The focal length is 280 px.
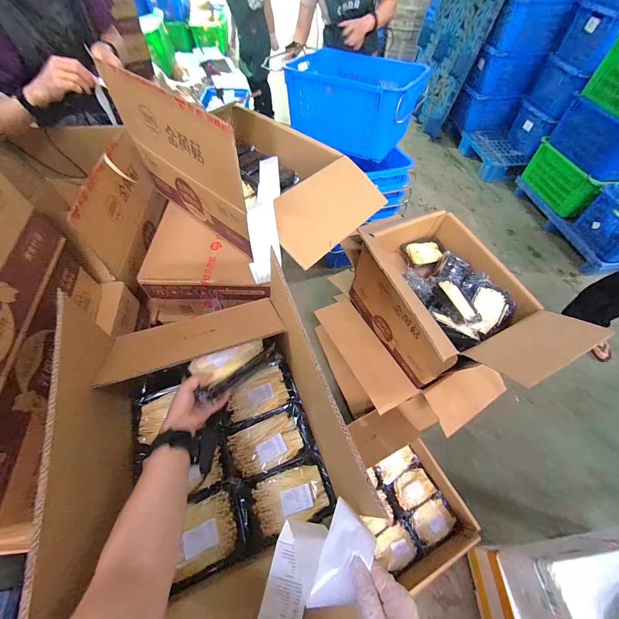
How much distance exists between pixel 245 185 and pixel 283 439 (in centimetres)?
73.4

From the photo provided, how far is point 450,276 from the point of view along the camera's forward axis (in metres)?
1.091

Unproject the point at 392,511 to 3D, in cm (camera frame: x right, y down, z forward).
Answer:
(34.4, 84.0, 114.3)

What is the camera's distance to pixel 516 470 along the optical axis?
4.088 ft

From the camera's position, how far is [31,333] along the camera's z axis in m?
0.477

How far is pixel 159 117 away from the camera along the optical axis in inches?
25.88

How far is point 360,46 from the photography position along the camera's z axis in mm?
1482

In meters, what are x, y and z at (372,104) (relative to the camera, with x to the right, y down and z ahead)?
(0.292, -0.954, 1.280)

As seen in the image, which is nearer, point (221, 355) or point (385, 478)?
point (221, 355)

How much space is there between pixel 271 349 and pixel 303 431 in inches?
8.01

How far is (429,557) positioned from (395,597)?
3.545ft

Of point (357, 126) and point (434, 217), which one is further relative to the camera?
point (357, 126)

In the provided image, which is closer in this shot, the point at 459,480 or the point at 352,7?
the point at 459,480

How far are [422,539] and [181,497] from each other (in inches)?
44.75

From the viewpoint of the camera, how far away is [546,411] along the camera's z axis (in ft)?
4.698

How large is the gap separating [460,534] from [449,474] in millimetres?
225

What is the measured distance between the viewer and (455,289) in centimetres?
99.0

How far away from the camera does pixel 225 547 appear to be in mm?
519

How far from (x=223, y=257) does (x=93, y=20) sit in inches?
34.35

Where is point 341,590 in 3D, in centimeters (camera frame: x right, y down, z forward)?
(3.7, 32.6, 31.9)

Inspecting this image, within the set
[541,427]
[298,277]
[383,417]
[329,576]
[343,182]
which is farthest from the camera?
[298,277]

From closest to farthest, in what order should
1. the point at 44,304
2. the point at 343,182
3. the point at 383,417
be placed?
1. the point at 44,304
2. the point at 343,182
3. the point at 383,417

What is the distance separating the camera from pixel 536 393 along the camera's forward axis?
1.469 m
